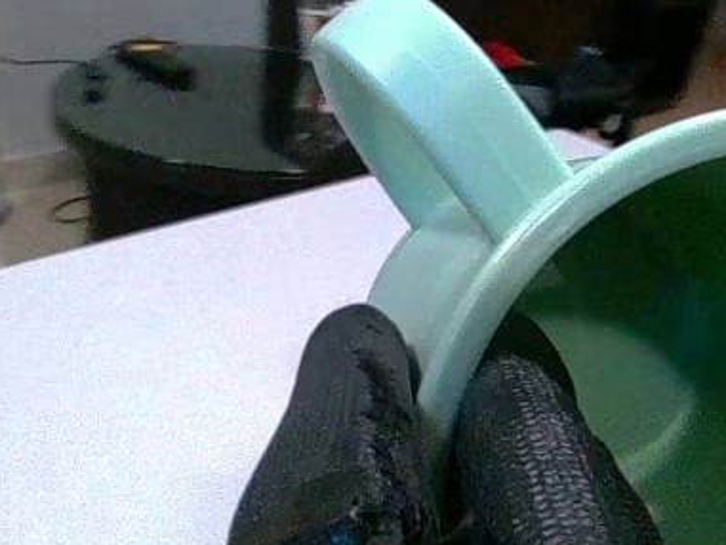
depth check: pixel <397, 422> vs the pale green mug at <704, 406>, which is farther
the pale green mug at <704, 406>
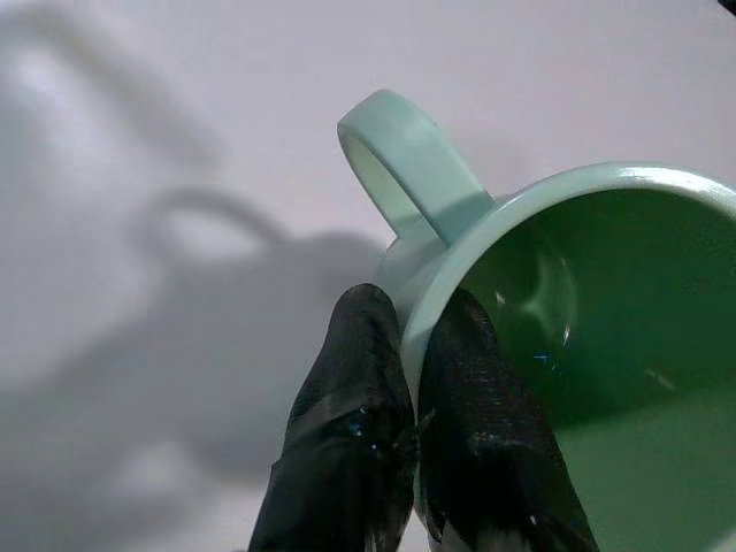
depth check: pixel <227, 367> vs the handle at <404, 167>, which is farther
pixel <227, 367>
